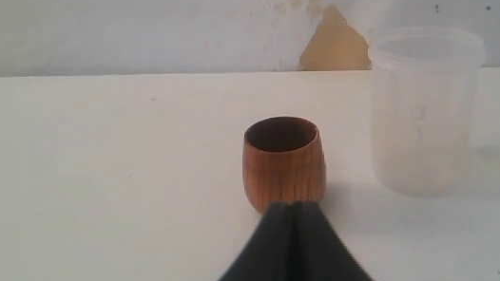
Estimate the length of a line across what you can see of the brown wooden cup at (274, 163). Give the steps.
Actual size ≈ 6.8 cm
Endpoints: (243, 169), (323, 155)
Apparent size = sqrt((323 - 243)^2 + (169 - 155)^2) = 81 px
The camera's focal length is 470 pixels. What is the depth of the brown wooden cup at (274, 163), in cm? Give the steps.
Distance from the camera = focal length * actual size / apparent size = 470 * 6.8 / 81 = 39.5 cm
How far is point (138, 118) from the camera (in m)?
0.63
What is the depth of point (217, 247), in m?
0.40
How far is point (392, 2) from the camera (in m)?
0.72
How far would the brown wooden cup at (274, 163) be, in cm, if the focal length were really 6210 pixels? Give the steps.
Distance from the camera = focal length * actual size / apparent size = 6210 * 6.8 / 81 = 521.3 cm
